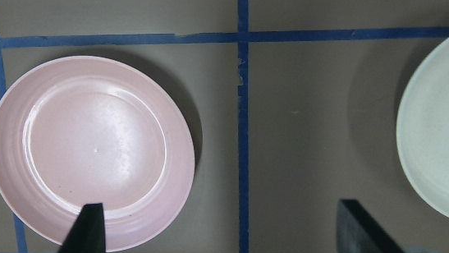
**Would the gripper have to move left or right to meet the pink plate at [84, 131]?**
The answer is left.

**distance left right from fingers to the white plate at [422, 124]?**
It comes to 208 mm to the right.

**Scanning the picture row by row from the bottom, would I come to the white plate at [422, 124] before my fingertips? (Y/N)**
N.

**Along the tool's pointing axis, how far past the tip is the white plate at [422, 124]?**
Around 202 mm to go.

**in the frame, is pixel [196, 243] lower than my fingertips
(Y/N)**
Y.

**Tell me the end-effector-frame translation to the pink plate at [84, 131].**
Shift 120 mm to the left, 28 mm down and 226 mm forward.

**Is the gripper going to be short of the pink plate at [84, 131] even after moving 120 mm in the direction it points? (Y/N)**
Y

